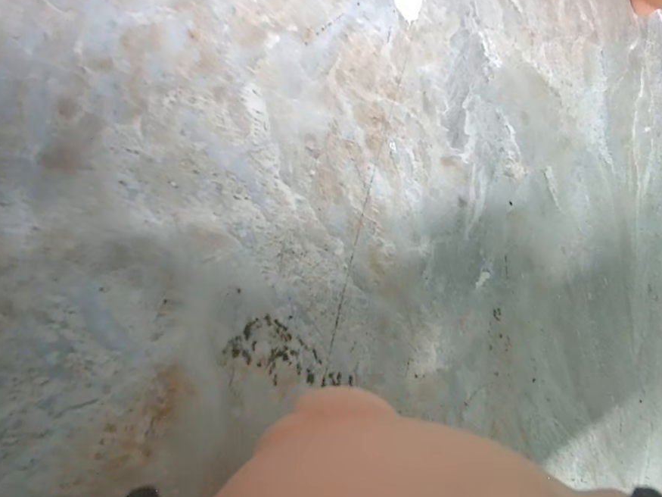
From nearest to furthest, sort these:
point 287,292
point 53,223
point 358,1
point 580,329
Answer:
point 53,223, point 287,292, point 358,1, point 580,329

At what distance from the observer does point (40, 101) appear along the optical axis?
0.119 m

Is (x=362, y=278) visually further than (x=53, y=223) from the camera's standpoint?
Yes

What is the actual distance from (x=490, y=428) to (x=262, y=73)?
0.509 ft

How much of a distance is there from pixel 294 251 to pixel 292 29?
0.065 m

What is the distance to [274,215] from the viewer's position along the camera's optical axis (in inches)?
5.97

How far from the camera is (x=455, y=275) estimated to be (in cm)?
19.9

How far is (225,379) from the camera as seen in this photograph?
5.52 inches

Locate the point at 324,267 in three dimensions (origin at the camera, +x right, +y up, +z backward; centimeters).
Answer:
(-0.1, -0.5, -16.1)

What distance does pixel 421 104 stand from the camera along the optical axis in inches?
7.60

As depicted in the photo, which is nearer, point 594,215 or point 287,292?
point 287,292

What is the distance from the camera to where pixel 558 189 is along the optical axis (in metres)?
0.253

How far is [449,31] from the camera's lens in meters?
0.207

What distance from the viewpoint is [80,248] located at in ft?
0.400

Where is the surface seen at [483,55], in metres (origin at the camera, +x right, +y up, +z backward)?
(0.070, 0.082, -0.221)

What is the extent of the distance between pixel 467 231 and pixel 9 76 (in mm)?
156

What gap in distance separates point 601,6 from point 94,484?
13.63 inches

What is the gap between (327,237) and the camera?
0.534ft

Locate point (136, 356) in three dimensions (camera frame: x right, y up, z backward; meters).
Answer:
(-0.045, -0.023, -0.127)

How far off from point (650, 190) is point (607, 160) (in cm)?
6.8

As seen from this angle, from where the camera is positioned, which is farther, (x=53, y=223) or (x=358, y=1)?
(x=358, y=1)

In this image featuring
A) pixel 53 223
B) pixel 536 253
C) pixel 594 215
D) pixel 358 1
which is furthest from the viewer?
pixel 594 215

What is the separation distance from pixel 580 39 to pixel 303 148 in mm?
216
